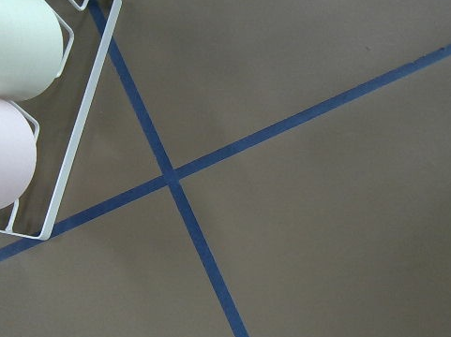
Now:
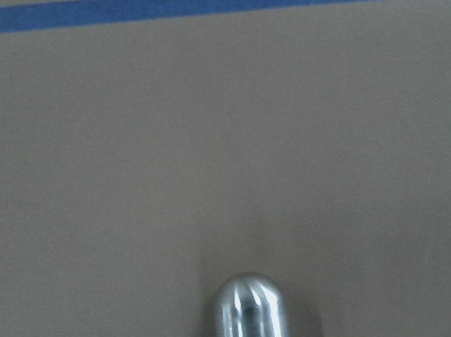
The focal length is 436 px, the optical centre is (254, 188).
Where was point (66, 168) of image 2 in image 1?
[389, 147]
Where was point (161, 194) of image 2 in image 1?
[431, 143]
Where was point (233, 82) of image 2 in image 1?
[439, 91]
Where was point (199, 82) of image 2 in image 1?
[425, 96]
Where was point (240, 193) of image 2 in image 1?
out of view
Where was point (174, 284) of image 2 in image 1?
out of view
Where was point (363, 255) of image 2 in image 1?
out of view
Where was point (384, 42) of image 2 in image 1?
out of view
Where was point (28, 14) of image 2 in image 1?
[347, 93]
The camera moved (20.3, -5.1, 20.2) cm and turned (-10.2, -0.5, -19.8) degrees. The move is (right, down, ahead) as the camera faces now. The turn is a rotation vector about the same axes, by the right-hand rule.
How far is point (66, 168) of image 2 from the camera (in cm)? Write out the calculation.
Same point in image 1: (389, 147)
Lens distortion: small
With the camera's turn undone = (389, 147) rotated by (10.2, 0.5, 19.8) degrees = (416, 119)
Parallax in x = 416 - 66 = 350 px
Pixels from centre = 416 - 254 = 162 px
Depth = (focal length * move right - pixels from centre * move ahead) / parallax = (436 * 20.3 - 162 * 20.2) / 350 = (8850.8 - 3272.4) / 350 = 5578.4 / 350 = 15.9 cm
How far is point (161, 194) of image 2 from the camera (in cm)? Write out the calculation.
Same point in image 1: (431, 143)
Lens distortion: small
With the camera's turn undone = (431, 143) rotated by (10.2, 0.5, 19.8) degrees = (458, 130)
Parallax in x = 458 - 161 = 297 px
Pixels from centre = 458 - 254 = 204 px
Depth = (focal length * move right - pixels from centre * move ahead) / parallax = (436 * 20.3 - 204 * 20.2) / 297 = (8850.8 - 4120.8) / 297 = 4730 / 297 = 15.9 cm
